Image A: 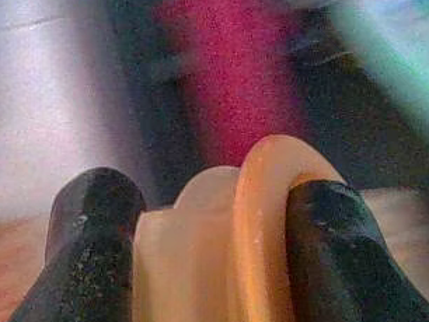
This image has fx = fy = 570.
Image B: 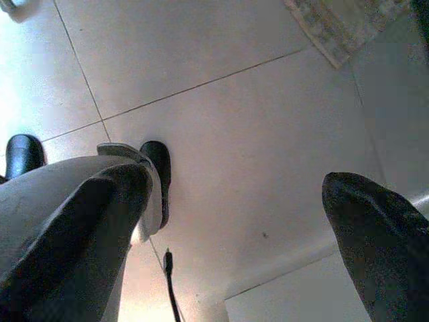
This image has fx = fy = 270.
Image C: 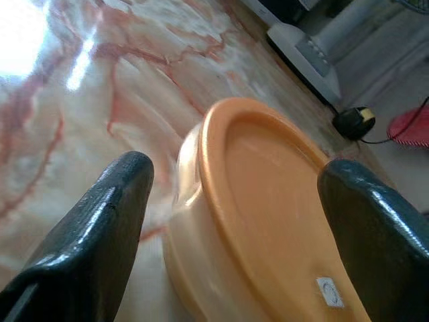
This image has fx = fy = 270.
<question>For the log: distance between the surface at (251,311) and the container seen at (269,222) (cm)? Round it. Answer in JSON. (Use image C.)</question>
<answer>{"answer_cm": 5}</answer>
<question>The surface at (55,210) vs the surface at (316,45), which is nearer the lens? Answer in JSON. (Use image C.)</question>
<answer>{"answer": "surface at (55,210)"}</answer>
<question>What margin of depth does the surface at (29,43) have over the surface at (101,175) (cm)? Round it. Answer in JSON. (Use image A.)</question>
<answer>{"answer_cm": 46}</answer>
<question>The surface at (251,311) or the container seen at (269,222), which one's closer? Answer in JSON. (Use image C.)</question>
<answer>{"answer": "surface at (251,311)"}</answer>
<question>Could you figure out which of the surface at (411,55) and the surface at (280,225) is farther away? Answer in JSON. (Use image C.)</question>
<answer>{"answer": "surface at (411,55)"}</answer>
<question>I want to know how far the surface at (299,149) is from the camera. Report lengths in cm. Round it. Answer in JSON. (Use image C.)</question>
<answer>{"answer_cm": 19}</answer>
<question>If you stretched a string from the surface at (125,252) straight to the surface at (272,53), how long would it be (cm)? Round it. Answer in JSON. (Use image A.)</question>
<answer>{"answer_cm": 51}</answer>
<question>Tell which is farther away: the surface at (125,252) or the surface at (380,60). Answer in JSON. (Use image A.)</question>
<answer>{"answer": "surface at (380,60)"}</answer>
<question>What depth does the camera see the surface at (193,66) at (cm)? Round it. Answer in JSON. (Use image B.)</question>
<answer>{"answer_cm": 59}</answer>
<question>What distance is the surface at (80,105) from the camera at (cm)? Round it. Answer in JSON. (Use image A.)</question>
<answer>{"answer_cm": 59}</answer>
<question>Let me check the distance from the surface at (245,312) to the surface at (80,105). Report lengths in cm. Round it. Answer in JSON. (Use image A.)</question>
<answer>{"answer_cm": 54}</answer>
